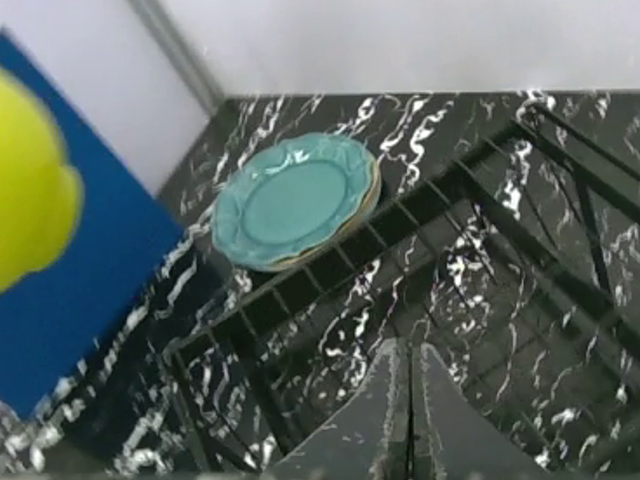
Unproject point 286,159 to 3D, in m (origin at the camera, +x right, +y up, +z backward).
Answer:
(-0.040, 0.100, -0.872)

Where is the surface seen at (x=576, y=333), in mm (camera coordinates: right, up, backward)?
(228, -83, -581)

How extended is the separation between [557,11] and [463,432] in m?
0.725

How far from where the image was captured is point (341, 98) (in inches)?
38.45

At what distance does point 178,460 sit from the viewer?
683 mm

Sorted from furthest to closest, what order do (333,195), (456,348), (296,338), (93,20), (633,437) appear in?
(93,20), (333,195), (296,338), (456,348), (633,437)

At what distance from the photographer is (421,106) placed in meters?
0.887

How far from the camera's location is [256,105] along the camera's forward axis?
1.058m

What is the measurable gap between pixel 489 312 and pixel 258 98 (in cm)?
57.5

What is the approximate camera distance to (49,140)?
11.63 inches

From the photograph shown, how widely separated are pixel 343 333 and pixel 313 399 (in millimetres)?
76

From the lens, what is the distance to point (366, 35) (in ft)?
2.869

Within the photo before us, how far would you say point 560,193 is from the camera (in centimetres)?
69.4

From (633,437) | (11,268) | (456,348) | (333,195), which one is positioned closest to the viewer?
(633,437)

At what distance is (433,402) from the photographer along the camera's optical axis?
4.06 inches

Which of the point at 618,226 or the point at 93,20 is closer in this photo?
the point at 618,226

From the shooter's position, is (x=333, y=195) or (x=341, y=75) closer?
(x=333, y=195)

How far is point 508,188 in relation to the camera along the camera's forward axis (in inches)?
28.75

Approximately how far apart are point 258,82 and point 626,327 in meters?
0.676

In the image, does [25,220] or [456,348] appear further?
[456,348]

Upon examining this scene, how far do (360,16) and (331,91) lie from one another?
0.506 feet

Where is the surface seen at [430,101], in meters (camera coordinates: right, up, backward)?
(0.145, 0.180, -0.888)

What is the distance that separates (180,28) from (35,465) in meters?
0.610
